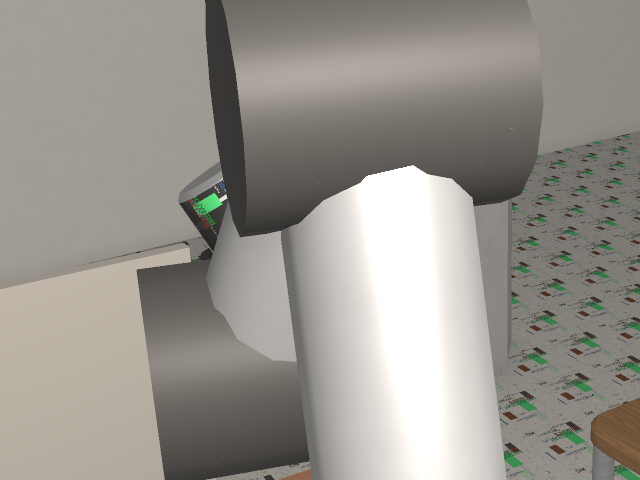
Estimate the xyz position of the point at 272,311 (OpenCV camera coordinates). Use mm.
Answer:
(-18, 27, 380)

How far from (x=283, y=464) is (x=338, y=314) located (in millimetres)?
112

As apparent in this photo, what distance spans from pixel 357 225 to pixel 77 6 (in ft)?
9.37

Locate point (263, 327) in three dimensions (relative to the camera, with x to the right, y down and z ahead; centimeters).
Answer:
(-2.2, 3.4, 38.5)

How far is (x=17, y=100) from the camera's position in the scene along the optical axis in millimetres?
2985

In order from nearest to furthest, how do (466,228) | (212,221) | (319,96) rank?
(319,96), (466,228), (212,221)

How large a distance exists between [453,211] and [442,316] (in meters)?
0.04

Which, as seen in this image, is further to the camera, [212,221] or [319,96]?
[212,221]

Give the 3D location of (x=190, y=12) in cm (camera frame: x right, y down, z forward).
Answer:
(-41.7, -73.2, 318.2)

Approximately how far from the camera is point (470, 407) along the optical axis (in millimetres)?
343

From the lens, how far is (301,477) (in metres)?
0.95

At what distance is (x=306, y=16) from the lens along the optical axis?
32.1 cm

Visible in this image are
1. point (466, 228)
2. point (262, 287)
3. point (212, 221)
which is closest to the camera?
point (466, 228)

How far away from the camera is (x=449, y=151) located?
334 mm

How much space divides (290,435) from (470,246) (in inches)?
4.47

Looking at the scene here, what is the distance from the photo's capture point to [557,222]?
3329 mm

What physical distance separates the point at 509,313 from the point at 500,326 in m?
0.13

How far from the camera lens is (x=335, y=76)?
31.7 centimetres

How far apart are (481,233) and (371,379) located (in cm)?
191.4

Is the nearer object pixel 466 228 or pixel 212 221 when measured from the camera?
pixel 466 228

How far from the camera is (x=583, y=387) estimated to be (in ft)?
7.48

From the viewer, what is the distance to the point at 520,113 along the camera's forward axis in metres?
0.33

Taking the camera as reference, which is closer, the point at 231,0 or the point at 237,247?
the point at 231,0
